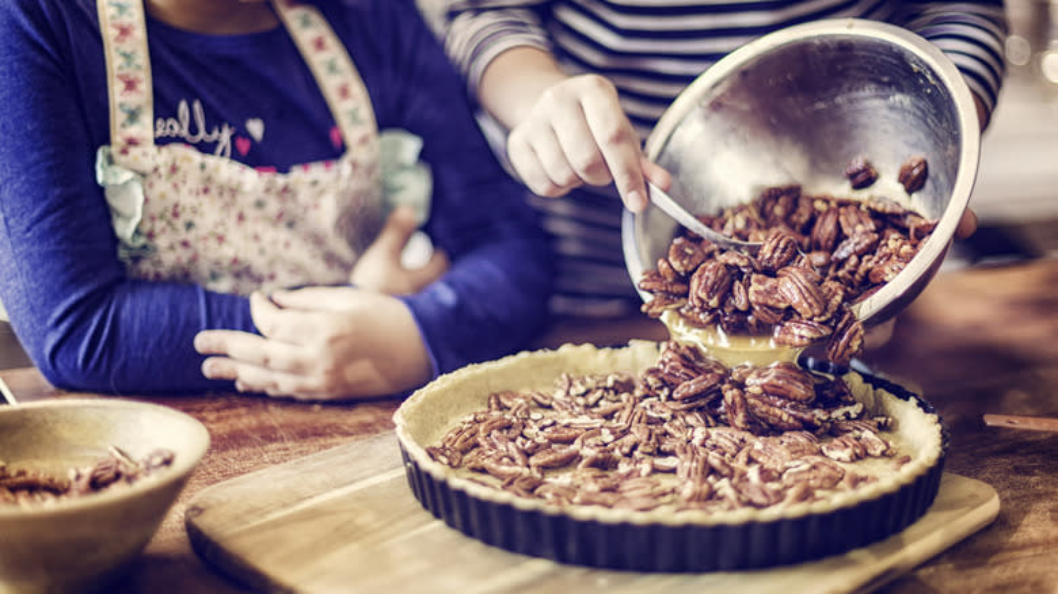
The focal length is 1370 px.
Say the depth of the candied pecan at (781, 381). About 25.5 inches.
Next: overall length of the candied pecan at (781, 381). About 1.3 inches.
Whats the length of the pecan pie About 9.6 inches.
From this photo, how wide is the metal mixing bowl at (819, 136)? About 6.7 inches.
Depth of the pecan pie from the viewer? About 24.4 inches.
